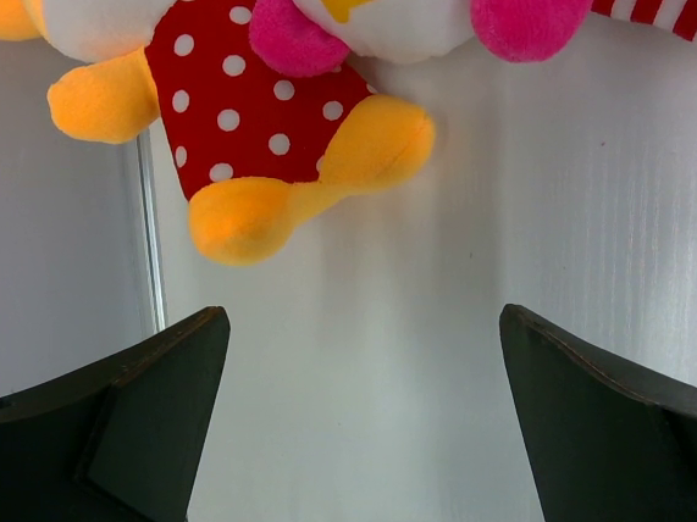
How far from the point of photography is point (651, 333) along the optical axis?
0.595 ft

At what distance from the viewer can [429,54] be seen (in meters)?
0.16

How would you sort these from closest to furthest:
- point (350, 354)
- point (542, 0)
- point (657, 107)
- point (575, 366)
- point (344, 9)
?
point (575, 366)
point (542, 0)
point (344, 9)
point (657, 107)
point (350, 354)

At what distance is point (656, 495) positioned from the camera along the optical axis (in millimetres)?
69

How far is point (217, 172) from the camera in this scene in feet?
0.57

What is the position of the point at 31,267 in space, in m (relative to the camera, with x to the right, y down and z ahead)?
(-0.192, 0.004, 0.290)

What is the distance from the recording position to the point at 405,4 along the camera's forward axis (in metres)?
0.14

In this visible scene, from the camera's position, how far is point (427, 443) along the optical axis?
0.762 ft

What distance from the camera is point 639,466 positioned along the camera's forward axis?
0.07 m

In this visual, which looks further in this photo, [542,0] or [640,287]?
[640,287]

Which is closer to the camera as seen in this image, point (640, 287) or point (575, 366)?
point (575, 366)

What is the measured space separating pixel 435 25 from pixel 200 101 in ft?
0.28

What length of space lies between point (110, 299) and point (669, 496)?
0.34m

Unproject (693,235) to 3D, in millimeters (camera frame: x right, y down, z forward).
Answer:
(126, -9, 170)

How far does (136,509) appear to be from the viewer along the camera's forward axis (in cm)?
9.3

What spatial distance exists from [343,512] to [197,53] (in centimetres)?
23.8

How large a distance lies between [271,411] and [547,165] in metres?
0.19

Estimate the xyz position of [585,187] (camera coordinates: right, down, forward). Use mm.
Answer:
(92, -29, 182)

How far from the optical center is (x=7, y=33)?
24.6 cm

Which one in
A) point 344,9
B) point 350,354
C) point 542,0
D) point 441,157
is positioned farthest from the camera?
point 350,354

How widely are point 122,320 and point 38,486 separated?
0.30 metres

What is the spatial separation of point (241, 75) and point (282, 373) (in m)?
0.16

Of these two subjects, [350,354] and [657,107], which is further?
[350,354]
